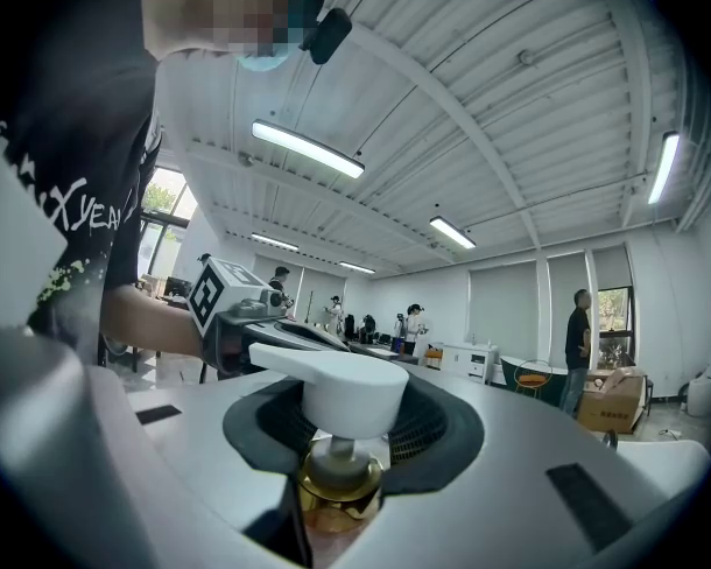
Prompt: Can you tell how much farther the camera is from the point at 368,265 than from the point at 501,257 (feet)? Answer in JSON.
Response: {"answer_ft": 6.8}

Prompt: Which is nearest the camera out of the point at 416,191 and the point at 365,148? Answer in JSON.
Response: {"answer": "point at 365,148"}

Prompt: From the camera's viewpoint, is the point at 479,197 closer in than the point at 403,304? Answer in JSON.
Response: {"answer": true}

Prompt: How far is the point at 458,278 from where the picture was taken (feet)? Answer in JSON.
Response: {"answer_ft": 14.7}

